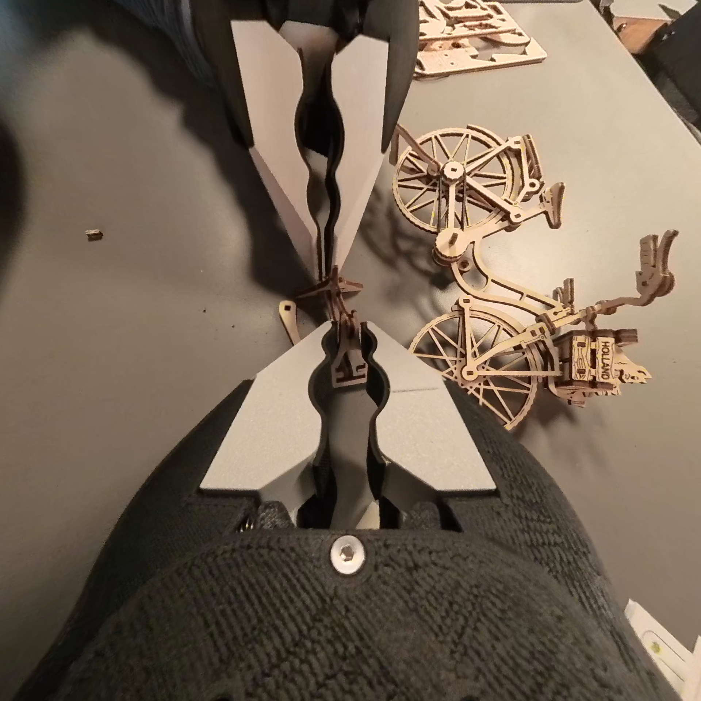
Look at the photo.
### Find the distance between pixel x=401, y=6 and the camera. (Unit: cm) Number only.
12.1

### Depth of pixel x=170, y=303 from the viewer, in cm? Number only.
15.4

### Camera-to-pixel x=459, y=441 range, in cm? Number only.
7.5

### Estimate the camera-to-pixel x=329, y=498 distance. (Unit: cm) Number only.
13.4

